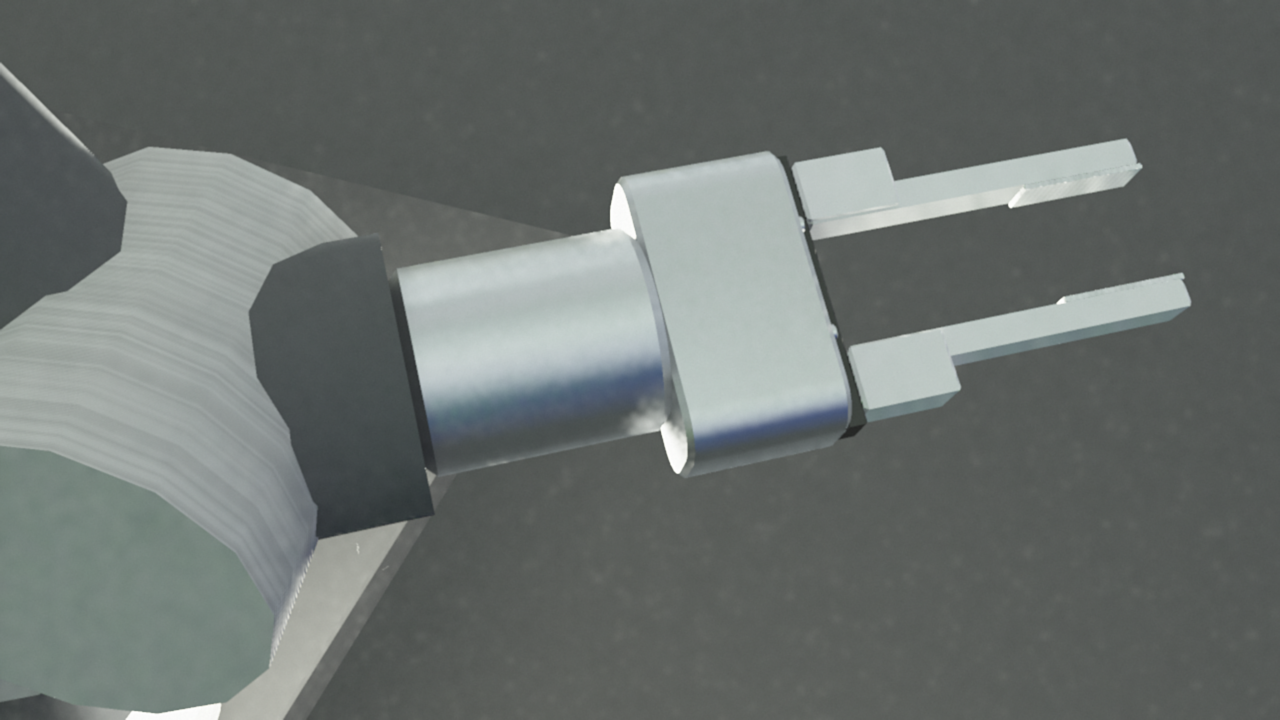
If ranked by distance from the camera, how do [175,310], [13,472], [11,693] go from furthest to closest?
1. [11,693]
2. [175,310]
3. [13,472]

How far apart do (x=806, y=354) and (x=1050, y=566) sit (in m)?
1.71

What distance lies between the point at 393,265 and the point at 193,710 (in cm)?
40.1

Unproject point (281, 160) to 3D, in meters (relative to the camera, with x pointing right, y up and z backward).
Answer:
(-0.707, 0.393, -2.656)

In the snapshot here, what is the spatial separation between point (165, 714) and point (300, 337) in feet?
1.34

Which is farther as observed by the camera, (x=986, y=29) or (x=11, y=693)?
(x=986, y=29)

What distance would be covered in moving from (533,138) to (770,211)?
7.869 feet

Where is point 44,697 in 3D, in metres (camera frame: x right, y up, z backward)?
(-0.278, -0.157, -0.628)

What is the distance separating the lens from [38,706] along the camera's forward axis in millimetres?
631

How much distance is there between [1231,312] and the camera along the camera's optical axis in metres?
2.40

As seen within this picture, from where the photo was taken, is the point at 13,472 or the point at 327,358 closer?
the point at 13,472

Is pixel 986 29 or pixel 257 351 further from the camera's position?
pixel 986 29

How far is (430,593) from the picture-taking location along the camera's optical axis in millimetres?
1898

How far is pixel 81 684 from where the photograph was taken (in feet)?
1.17

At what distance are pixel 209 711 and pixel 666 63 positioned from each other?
243.7 centimetres

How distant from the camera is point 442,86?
2.87m

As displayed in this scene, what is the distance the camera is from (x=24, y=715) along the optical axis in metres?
0.64

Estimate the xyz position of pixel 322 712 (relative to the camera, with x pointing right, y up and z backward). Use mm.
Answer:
(-414, -459, -1754)

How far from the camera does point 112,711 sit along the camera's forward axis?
660 mm

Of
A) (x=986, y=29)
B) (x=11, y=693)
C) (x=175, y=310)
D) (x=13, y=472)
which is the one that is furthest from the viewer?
(x=986, y=29)

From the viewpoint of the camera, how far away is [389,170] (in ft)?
8.67

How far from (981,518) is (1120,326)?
1.68m

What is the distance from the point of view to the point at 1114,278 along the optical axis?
8.068 ft
